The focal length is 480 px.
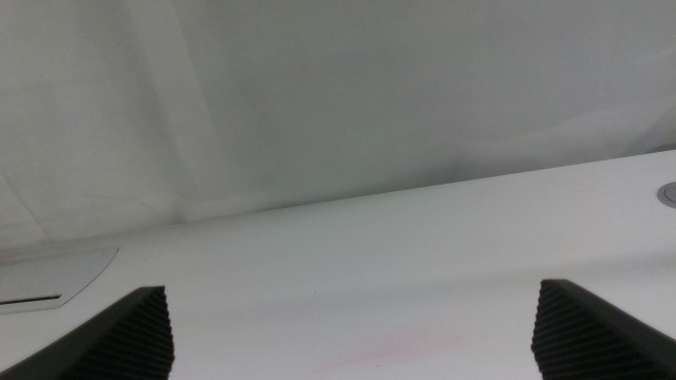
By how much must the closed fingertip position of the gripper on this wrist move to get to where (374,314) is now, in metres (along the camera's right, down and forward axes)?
(0.024, 0.074, 0.291)

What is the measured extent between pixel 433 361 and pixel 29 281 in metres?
0.521

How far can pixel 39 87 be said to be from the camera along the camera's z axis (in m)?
0.586

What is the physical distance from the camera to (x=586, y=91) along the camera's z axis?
54.4 cm

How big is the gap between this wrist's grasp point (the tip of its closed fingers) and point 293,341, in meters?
0.301

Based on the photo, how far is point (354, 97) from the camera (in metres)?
0.570

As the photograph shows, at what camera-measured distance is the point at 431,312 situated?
1.296 feet

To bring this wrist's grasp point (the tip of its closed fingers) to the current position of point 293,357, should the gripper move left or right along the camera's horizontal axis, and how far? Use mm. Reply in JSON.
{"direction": "left", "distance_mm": 43}

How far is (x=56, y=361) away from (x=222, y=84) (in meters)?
0.527

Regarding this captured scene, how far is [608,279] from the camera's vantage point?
38.2cm

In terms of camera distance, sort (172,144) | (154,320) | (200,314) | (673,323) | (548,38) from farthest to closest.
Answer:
(172,144) → (548,38) → (200,314) → (673,323) → (154,320)

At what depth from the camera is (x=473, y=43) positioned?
20.81 inches

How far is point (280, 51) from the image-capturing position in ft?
1.817

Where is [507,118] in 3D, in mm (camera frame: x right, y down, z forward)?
(199, -84, 564)

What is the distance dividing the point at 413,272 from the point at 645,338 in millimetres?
366

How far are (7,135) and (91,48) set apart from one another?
0.585 feet

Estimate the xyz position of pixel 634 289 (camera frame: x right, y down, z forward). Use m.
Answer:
(0.225, 0.076, 0.366)

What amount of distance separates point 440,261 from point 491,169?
193 millimetres

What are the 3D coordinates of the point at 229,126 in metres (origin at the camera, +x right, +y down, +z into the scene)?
(-0.135, -0.081, 0.599)

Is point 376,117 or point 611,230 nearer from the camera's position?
point 611,230

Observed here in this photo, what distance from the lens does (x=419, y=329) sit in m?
0.381

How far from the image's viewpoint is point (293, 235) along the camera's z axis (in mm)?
563

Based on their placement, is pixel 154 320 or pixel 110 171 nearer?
pixel 154 320

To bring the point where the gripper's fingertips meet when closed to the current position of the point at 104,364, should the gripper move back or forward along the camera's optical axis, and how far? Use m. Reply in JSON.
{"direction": "back", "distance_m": 0.029}

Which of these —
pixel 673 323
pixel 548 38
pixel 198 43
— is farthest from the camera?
pixel 198 43

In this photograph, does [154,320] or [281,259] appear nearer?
[154,320]

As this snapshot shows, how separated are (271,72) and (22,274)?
41.9 cm
